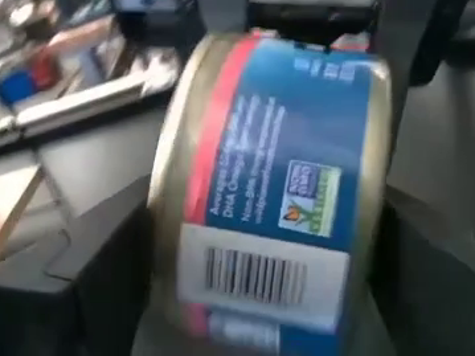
The salmon tin at (270,184) closer than 1.4 centimeters to the fingertips? Answer yes or no.

No.

